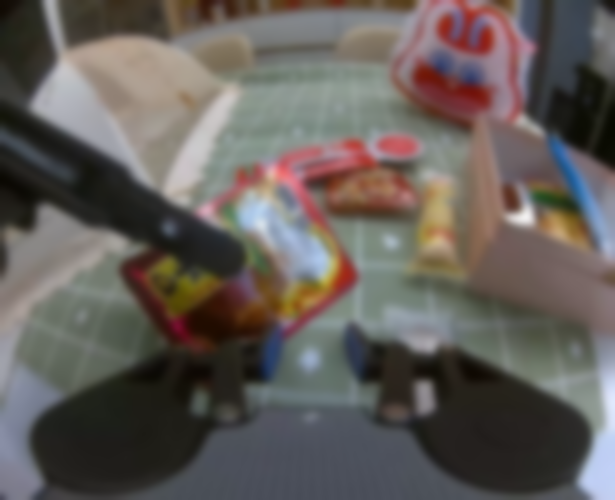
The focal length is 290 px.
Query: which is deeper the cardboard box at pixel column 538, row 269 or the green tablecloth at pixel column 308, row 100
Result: the green tablecloth
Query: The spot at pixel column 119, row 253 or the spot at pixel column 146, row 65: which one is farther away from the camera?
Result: the spot at pixel column 146, row 65
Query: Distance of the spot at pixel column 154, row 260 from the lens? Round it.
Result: 13 cm
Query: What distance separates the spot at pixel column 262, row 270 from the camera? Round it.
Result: 15 cm
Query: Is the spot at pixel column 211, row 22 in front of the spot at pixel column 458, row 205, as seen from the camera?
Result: nope
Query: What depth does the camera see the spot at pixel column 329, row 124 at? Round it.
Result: 37 cm
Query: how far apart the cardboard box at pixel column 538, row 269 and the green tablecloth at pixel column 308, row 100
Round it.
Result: 44 cm
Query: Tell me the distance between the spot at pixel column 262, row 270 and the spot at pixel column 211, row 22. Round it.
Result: 150 cm
